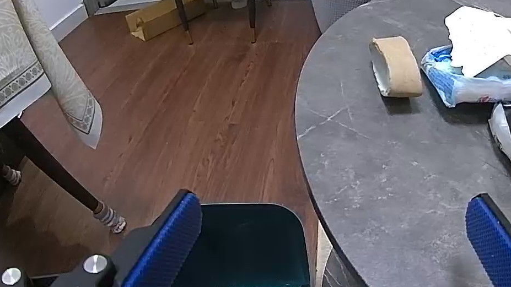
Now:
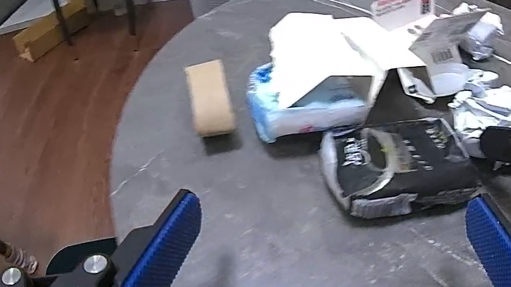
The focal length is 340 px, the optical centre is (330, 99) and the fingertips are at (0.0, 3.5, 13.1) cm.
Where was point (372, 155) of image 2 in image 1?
out of view
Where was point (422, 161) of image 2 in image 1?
out of view
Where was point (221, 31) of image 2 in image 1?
[385, 19]
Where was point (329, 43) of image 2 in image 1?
[497, 33]
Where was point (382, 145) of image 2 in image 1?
out of view
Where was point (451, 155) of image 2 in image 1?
out of view
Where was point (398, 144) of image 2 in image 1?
out of view
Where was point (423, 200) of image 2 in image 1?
out of view
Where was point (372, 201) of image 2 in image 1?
out of view
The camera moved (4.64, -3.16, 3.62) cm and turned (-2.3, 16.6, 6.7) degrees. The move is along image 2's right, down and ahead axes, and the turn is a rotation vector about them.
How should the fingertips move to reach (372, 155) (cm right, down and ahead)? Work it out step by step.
Match in image 1: out of view, so can't triangulate
Estimated depth ≈ 15.7 cm
Right of the camera = (x - centre x) × depth / focal length = (372 - 330) × 15.7 / 340 = 1.9 cm
Down from the camera = (y - centre y) × depth / focal length = (155 - 99) × 15.7 / 340 = 2.6 cm
Offset = (right, down, depth) - fingertips = (1.9, 2.6, 15.7) - (0.0, 3.5, 13.1) = (1.9, -0.9, 2.6) cm
Between the fingers? no
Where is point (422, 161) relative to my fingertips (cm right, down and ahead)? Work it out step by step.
Match in image 1: out of view, so can't triangulate
Estimated depth ≈ 16.5 cm
Right of the camera ≈ 4.6 cm
Down from the camera ≈ 3.1 cm
Offset = (right, down, depth) - fingertips = (4.6, 3.1, 16.5) - (0.0, 3.5, 13.1) = (4.6, -0.4, 3.4) cm
Between the fingers? no
